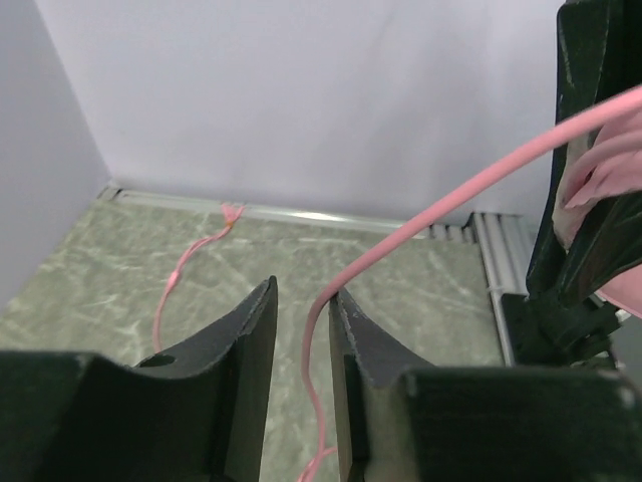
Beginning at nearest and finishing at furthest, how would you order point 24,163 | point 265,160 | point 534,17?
1. point 534,17
2. point 24,163
3. point 265,160

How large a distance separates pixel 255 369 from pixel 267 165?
2.096ft

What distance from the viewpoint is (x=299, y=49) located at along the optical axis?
22.20 inches

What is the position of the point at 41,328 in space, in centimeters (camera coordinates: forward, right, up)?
(53.6, -38.4, -11.8)

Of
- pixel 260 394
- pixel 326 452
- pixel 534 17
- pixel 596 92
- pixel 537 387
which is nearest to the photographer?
pixel 537 387

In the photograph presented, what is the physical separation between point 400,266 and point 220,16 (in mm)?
458

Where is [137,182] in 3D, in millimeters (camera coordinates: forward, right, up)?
(782, -364, 123)

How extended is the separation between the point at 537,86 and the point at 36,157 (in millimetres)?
751

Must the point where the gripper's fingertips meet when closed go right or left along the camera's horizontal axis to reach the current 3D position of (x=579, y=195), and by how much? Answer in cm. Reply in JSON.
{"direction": "right", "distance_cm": 10.2}

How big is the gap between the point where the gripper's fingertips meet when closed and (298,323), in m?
0.424

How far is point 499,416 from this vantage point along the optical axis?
3.3 centimetres

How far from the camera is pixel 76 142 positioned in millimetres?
672

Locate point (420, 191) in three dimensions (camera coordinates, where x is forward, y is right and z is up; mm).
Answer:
(719, 185, 96)

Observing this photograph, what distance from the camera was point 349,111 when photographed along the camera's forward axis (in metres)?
0.623

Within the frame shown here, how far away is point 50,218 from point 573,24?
2.363 feet

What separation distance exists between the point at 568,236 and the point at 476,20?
1.545 feet

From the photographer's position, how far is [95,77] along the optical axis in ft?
2.071

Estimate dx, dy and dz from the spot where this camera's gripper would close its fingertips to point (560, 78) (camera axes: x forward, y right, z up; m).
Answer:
(0.018, 0.110, 0.089)

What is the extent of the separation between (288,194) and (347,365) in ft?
2.268

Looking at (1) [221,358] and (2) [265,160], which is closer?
(1) [221,358]

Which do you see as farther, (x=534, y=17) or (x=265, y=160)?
(x=265, y=160)

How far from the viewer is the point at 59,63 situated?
2.008 ft

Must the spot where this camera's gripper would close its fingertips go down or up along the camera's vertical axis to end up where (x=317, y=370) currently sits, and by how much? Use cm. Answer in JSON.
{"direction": "down", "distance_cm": 14.8}

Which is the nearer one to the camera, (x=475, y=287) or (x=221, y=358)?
(x=221, y=358)

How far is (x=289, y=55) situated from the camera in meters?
0.571

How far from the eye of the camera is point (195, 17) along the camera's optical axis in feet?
1.802

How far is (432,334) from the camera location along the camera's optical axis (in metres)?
0.557
